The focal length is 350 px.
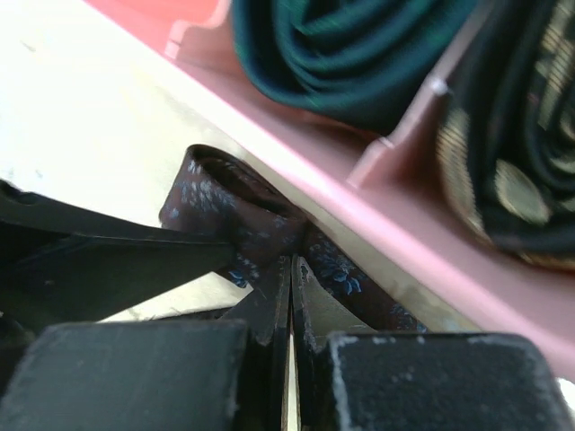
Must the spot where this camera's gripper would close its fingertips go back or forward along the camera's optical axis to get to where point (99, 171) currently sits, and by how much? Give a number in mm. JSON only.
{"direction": "forward", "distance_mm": 89}

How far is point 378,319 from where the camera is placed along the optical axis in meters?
0.145

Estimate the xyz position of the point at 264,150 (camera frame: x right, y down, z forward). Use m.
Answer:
(-0.006, -0.014, 0.071)

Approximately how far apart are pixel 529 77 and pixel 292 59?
5.2 centimetres

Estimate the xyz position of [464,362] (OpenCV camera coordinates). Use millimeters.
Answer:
(15, 13, 31)

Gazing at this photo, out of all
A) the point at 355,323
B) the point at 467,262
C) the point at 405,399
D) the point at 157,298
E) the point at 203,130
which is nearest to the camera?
the point at 405,399

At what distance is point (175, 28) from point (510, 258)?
9.5cm

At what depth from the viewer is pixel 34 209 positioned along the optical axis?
9.8 centimetres

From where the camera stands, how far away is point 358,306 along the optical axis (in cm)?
14.7

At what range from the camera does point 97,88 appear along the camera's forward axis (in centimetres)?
23.1

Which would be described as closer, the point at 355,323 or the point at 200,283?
the point at 355,323

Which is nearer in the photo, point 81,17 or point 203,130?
point 203,130

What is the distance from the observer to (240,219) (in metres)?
0.144

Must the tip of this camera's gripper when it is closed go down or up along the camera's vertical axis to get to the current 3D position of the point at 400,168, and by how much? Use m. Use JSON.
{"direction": "up", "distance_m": 0.030}

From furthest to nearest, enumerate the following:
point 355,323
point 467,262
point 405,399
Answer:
point 355,323 → point 467,262 → point 405,399

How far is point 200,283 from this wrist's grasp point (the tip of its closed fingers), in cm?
7.8

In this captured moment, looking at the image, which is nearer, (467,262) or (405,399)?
(405,399)

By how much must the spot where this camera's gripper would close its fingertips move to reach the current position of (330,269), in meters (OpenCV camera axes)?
(0.017, 0.003, 0.002)

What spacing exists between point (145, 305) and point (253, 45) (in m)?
0.196

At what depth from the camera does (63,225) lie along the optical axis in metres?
0.101

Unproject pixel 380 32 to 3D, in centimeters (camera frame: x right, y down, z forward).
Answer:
(1.8, -3.9, 7.3)

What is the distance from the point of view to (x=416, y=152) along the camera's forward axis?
7.9 cm

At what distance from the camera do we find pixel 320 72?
3.18 inches

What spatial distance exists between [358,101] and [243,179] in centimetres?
9.9

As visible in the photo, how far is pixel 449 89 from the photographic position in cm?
6.9

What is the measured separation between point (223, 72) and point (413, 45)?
0.057 m

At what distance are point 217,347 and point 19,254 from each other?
0.089 metres
